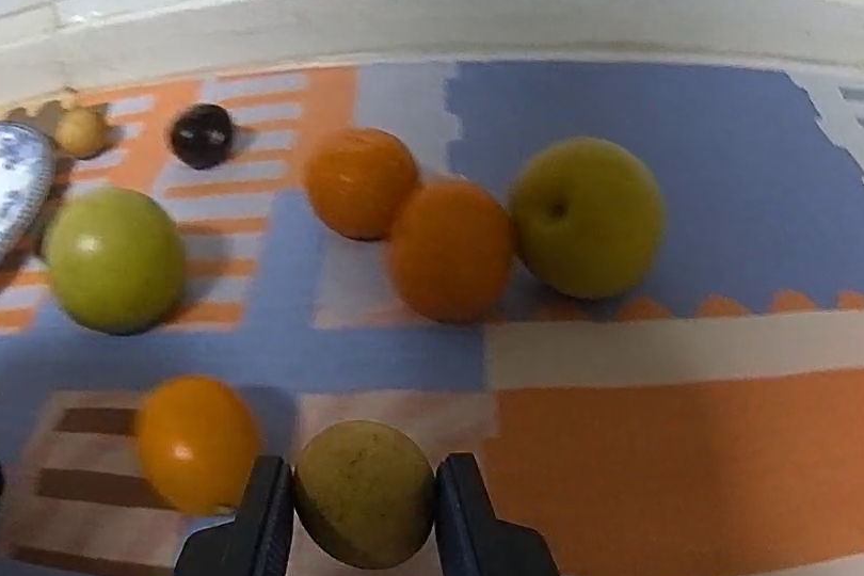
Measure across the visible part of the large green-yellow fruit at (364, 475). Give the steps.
Actual size ≈ 2.6 cm
Opposite edges: (364, 420), (364, 568)
Apparent size = 568 - 420 = 148 px
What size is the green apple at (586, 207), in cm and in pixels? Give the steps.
Actual size ≈ 4.7 cm
Opposite edges: (572, 139), (606, 297)
Apparent size = √((606 - 572)² + (297 - 139)²) = 162 px
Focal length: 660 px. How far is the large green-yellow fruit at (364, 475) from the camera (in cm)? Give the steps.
Depth = focal length · actual size / apparent size = 660 · 2.6 / 148 = 11.6 cm
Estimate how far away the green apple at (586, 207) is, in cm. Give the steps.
Depth = focal length · actual size / apparent size = 660 · 4.7 / 162 = 19.1 cm
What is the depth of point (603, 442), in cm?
16.3
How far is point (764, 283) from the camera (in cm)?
19.5
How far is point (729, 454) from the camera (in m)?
0.153
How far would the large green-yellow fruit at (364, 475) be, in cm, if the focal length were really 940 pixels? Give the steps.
Depth = focal length · actual size / apparent size = 940 · 2.6 / 148 = 16.5 cm
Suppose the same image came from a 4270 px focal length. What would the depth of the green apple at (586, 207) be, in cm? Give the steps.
Depth = focal length · actual size / apparent size = 4270 · 4.7 / 162 = 123.9 cm
